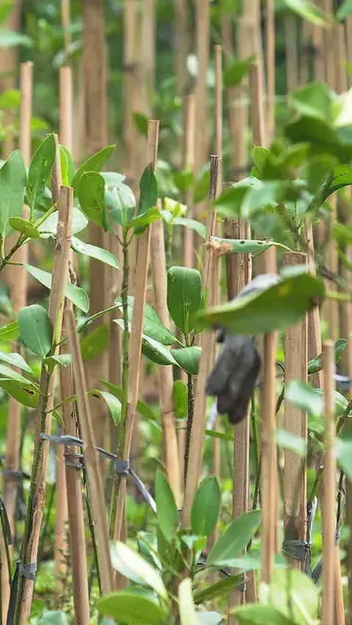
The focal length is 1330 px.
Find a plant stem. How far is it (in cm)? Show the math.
Position in the image: (125, 371)
Endpoints: (112, 536), (125, 233)
Apparent size = sqrt((125 - 112)**2 + (536 - 233)**2) = 303 px
Physical size ~ 36.8 cm
Depth = focal length * physical size / apparent size = 1330 * 36.8 / 303 = 161.5 cm
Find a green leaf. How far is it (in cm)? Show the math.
Position in the image: (268, 306)
Endpoints: (204, 324), (323, 289)
Apparent size = sqrt((323 - 204)**2 + (324 - 289)**2) = 124 px
Physical size ~ 11.6 cm
Depth = focal length * physical size / apparent size = 1330 * 11.6 / 124 = 124.4 cm
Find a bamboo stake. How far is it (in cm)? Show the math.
Position in the image: (137, 336)
Endpoints: (119, 538), (155, 119)
Apparent size = sqrt((155 - 119)**2 + (538 - 119)**2) = 421 px
Physical size ~ 50.7 cm
Depth = focal length * physical size / apparent size = 1330 * 50.7 / 421 = 160.2 cm
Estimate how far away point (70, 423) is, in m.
1.752
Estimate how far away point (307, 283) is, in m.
1.256
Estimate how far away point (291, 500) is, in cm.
164.4
